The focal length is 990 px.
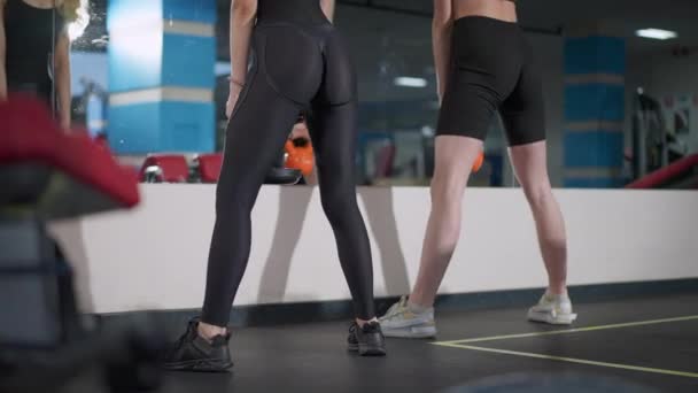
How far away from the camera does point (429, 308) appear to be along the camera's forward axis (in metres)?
3.02

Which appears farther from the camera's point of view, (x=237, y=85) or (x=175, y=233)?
(x=175, y=233)

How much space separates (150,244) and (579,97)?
36.9 feet

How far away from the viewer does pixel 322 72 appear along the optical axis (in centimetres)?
246

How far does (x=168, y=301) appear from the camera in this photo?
3.09m

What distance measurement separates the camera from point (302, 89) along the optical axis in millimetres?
2400

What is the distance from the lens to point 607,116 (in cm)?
1330

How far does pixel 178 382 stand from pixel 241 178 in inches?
19.2

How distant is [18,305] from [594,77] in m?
12.9

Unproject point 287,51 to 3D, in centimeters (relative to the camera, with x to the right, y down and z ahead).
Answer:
(-15, -35, 239)

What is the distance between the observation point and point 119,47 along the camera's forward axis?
3785 mm

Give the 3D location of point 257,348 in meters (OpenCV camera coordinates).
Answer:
(-0.25, 0.42, 2.73)

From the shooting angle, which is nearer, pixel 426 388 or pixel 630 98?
pixel 426 388

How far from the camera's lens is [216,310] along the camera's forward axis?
2301 mm

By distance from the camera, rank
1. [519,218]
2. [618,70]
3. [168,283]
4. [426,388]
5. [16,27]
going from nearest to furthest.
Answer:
1. [426,388]
2. [16,27]
3. [168,283]
4. [519,218]
5. [618,70]

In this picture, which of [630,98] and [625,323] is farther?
[630,98]

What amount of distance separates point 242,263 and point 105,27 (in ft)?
4.47

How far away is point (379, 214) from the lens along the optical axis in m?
3.69

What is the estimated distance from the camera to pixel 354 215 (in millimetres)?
2527

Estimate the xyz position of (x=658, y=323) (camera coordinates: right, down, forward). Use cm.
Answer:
(108, 44, 345)

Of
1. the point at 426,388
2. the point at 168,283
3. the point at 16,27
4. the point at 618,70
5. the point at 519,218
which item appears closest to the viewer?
the point at 426,388

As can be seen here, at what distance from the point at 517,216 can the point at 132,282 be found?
1.79 m

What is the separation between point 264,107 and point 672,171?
4.04 meters
